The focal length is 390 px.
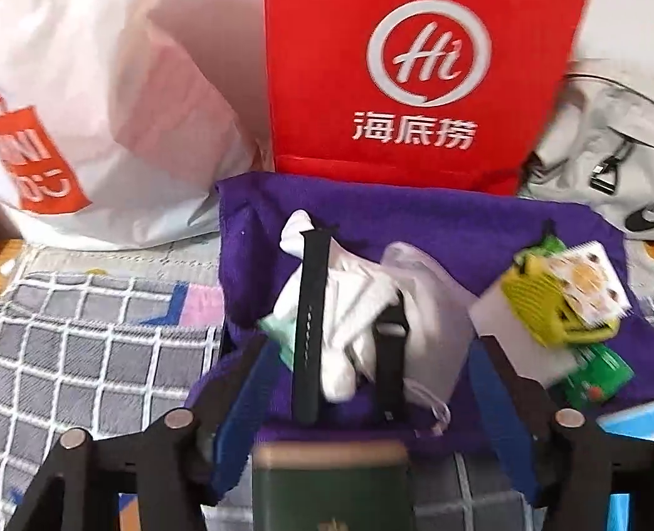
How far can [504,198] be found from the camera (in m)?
0.320

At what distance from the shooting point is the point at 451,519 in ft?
0.655

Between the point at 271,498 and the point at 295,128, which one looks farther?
the point at 295,128

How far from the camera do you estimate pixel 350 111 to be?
0.273 meters

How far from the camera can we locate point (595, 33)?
11.46 inches

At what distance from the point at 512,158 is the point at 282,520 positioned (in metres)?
0.317

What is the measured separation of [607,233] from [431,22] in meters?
0.257

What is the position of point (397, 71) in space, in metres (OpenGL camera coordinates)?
(0.047, 0.135, -0.242)

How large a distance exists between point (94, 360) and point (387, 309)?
0.743ft

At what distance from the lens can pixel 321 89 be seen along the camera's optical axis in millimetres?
260

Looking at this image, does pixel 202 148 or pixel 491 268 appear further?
pixel 491 268

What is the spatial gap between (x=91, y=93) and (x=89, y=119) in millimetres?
15

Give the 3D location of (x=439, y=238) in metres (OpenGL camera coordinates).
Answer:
(0.098, 0.023, -0.325)

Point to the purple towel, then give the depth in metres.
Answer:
[255,248], 0.285 metres

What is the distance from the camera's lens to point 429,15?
206 mm

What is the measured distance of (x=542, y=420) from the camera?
7.3 centimetres

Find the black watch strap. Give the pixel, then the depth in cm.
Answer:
[310,323], 23.5 cm

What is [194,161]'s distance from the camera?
26.3 cm

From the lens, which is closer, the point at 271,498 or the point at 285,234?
the point at 271,498
